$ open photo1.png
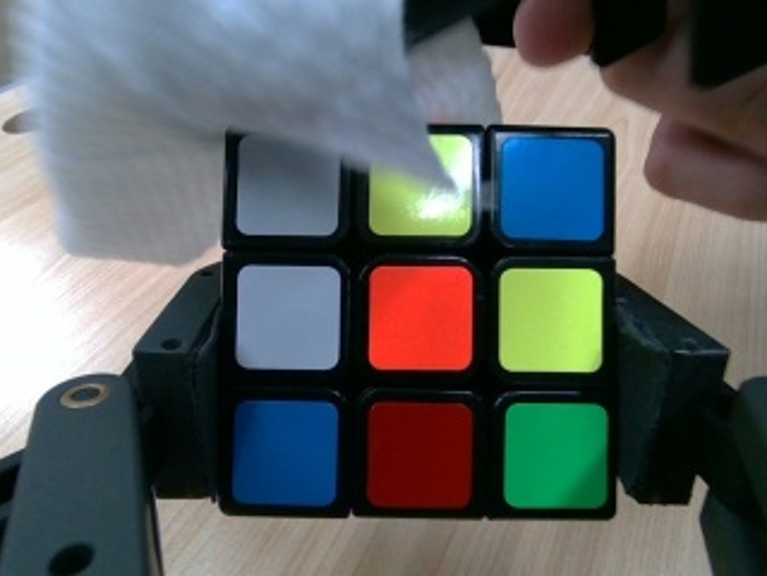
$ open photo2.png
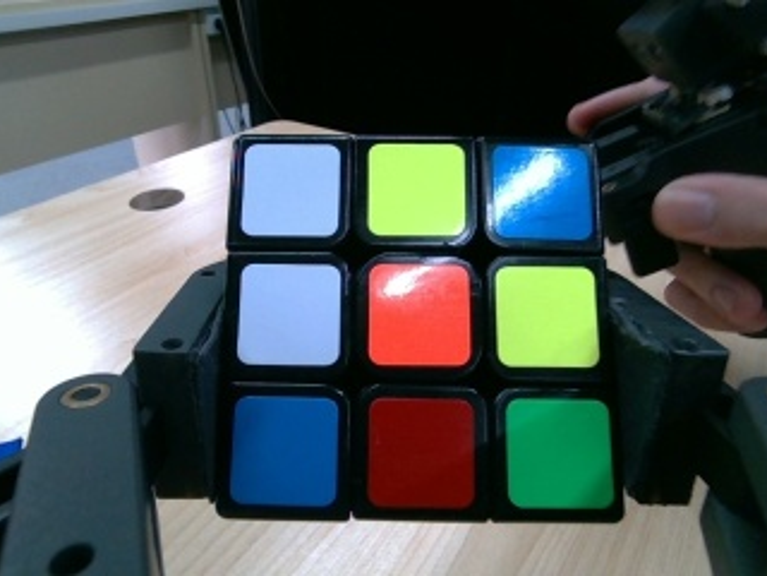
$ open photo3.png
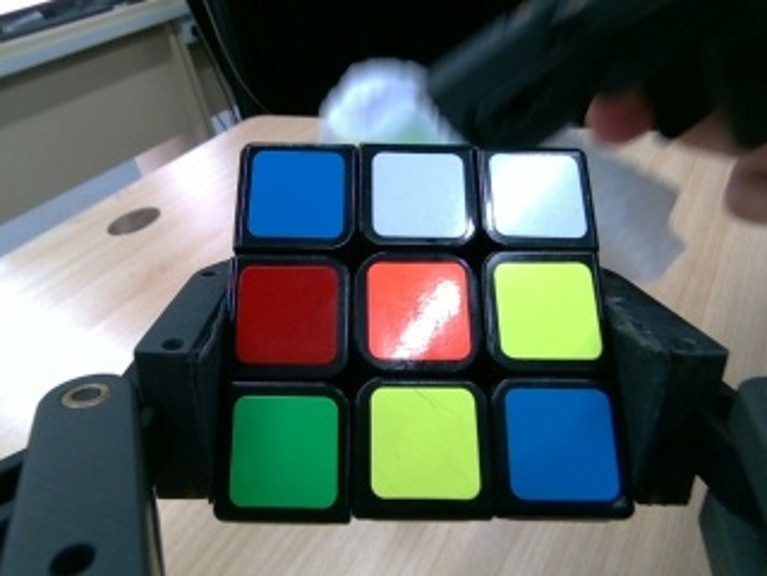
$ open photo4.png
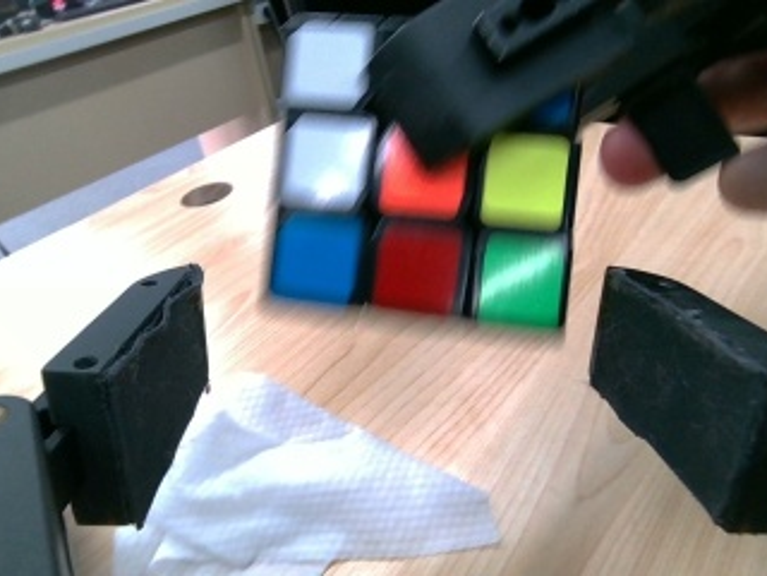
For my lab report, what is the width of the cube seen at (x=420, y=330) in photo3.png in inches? 2.3 inches
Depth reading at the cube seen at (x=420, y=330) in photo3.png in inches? 3.3 inches
